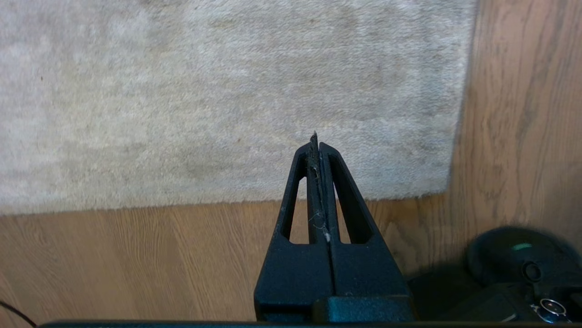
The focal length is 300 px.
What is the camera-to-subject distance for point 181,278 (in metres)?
0.600

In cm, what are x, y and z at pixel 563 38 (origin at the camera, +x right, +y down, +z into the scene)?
(37.8, -18.1, 40.9)

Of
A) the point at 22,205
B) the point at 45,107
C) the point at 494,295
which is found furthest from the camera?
the point at 22,205

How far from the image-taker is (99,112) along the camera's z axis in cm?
47.3

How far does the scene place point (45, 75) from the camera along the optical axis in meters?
0.457

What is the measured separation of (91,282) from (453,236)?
734mm

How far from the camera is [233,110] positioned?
45.9 centimetres

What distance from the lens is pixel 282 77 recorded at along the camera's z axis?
0.437m

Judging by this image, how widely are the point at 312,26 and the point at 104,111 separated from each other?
1.156ft

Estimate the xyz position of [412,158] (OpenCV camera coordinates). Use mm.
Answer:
(189, -17, 462)

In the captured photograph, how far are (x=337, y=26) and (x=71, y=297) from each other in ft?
2.505

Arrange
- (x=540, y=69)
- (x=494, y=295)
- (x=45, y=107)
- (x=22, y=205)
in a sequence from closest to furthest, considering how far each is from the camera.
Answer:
(x=494, y=295) → (x=540, y=69) → (x=45, y=107) → (x=22, y=205)

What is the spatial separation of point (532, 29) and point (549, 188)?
0.260m

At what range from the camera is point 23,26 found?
17.00 inches

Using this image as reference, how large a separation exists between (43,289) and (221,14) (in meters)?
0.690

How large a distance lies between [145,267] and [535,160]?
2.403 feet

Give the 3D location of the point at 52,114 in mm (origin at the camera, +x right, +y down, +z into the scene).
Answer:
(-391, -90, 481)

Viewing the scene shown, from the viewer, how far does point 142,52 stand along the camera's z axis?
1.422 ft

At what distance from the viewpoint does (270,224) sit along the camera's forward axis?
53.8 centimetres

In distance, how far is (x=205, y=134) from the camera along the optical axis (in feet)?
1.561

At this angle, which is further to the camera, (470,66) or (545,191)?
(545,191)

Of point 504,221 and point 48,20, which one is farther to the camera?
point 504,221
